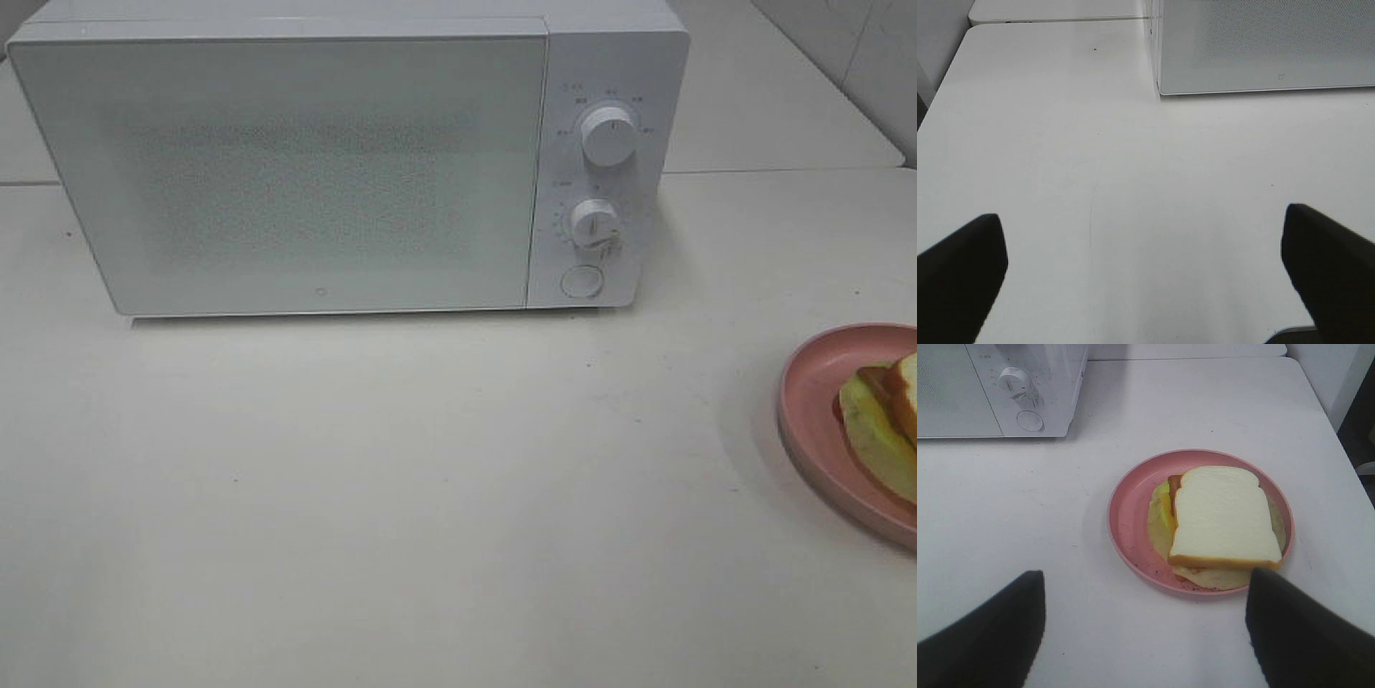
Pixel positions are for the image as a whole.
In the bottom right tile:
Prompt: Camera distance of the round pink plate @ (1129, 516), in cm?
Response: About 44.4 cm.

Prompt: Could you estimate how far the sandwich @ (1221, 522) is from the camera, in cm?
Response: About 37.5 cm.

Prompt: Not the pixel distance, the real one: how far is pixel (1308, 520) from pixel (1049, 406), in cm?
Response: About 36.5 cm.

Prompt: How much distance separates the camera from pixel (1139, 632), in cm?
Response: About 35.6 cm.

Prompt: Distance to pixel (1059, 412) exceeds distance to pixel (1148, 675) by how much, in cm?
Response: About 16.2 cm.

Prompt: what is distance of pixel (1049, 406) to the camera
(Unit: cm)
Response: About 48.6 cm.

